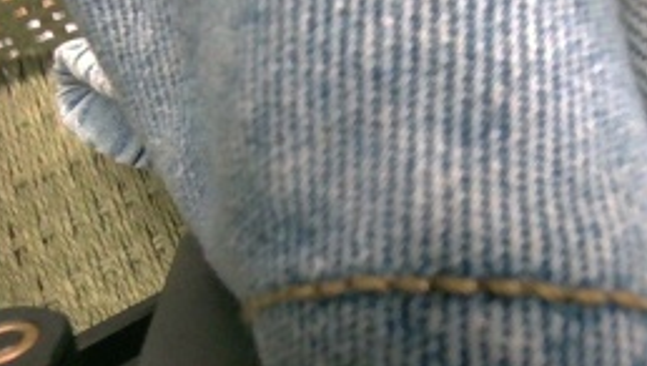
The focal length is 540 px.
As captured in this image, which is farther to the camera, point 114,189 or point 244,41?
point 114,189

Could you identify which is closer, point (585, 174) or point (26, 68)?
point (585, 174)

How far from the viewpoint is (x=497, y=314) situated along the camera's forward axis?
1.94 inches

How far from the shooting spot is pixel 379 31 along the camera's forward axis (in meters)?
0.054

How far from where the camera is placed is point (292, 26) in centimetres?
5.7

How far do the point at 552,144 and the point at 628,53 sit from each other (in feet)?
0.063

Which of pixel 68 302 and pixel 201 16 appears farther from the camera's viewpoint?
pixel 68 302

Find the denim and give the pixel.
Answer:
[450, 119]

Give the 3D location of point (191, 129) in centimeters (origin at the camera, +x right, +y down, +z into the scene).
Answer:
(-1.7, -0.7, 7.2)

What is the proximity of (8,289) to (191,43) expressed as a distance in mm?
193

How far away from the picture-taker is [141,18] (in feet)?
0.241

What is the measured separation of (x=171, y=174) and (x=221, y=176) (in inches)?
0.61

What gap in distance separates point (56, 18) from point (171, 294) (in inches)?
8.16

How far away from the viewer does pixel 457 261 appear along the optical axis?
50mm

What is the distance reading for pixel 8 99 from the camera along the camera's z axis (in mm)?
249

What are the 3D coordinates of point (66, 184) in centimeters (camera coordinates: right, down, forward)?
(-10.6, 0.0, 23.5)

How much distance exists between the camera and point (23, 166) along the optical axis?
0.239 metres

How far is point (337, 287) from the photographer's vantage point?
54 mm
